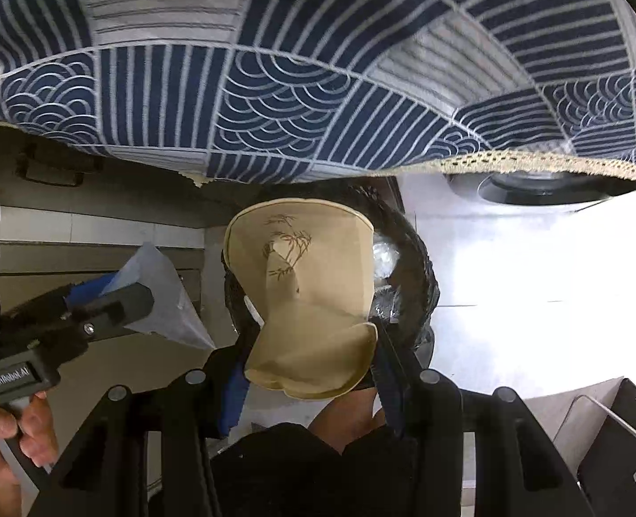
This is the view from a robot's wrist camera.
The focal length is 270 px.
Q1. Checking: how far is the surface at (513, 119) from my camera right now?
A1. ~5.4 in

Q2. Checking: how far is the surface at (442, 222) from my camera right now?
A2. ~28.6 in

Q3. Checking: how far is the surface at (216, 408) from my camera right now?
A3. ~2.7 in

Q4. Checking: how far is the surface at (204, 98) from my camera right now?
A4. ~4.8 in

Q5. Checking: how far is the surface at (219, 260) from my camera right now?
A5. ~38.1 in

Q6. Checking: how far is the surface at (184, 56) from my camera right now?
A6. ~3.8 in

Q7. Checking: how far is the surface at (356, 129) from my camera right now?
A7. ~6.6 in

